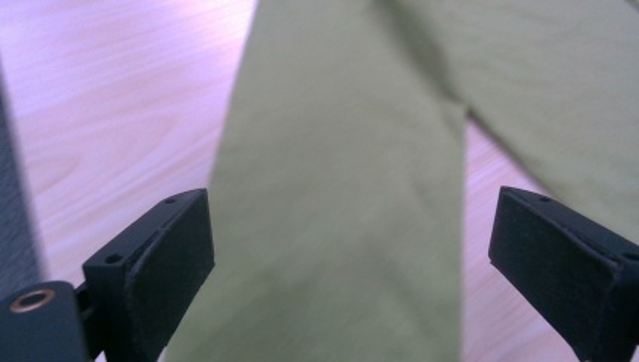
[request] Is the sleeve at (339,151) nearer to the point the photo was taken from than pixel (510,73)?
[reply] Yep.
